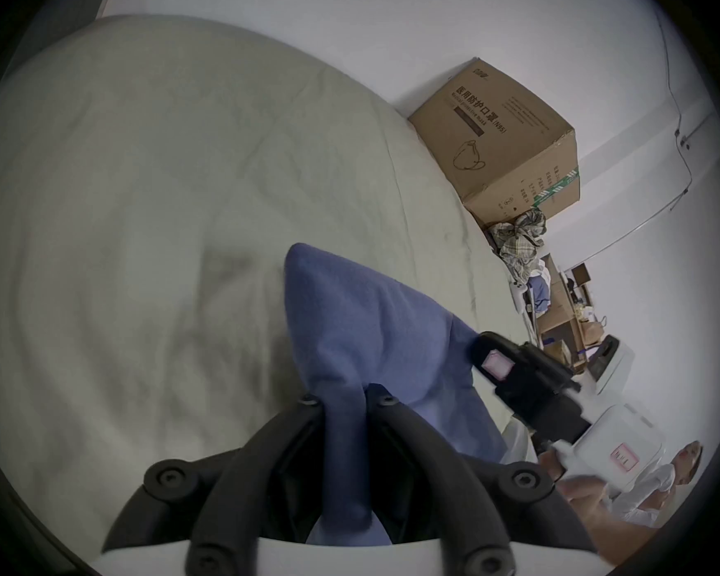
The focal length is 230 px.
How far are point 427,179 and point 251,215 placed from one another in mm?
503

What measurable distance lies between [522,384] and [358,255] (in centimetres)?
19.3

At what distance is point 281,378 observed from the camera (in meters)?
0.14

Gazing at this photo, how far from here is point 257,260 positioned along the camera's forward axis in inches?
6.24

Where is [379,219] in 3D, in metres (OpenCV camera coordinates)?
(0.025, -0.087, 0.290)

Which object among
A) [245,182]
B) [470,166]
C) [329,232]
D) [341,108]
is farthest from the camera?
[470,166]

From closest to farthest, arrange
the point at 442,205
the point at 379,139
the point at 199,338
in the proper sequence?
the point at 199,338 < the point at 379,139 < the point at 442,205

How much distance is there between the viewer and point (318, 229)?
0.21 m

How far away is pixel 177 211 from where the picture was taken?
0.13 meters

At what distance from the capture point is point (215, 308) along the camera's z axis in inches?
4.97

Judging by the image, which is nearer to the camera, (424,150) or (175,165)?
(175,165)

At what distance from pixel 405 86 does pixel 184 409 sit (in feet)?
4.06

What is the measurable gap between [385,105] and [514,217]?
71.2 centimetres

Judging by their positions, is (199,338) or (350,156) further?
(350,156)

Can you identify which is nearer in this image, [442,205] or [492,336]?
[492,336]

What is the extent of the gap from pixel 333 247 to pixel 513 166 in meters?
0.73

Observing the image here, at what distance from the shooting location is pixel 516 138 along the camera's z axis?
56.0 centimetres

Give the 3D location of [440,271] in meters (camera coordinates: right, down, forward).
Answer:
(0.124, -0.025, 0.346)

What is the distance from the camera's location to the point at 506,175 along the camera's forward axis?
606mm

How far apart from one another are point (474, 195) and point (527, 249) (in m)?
0.30

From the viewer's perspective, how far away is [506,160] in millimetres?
600

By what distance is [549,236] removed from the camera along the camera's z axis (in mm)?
2154

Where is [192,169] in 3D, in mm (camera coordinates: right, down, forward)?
(-137, -98, 143)
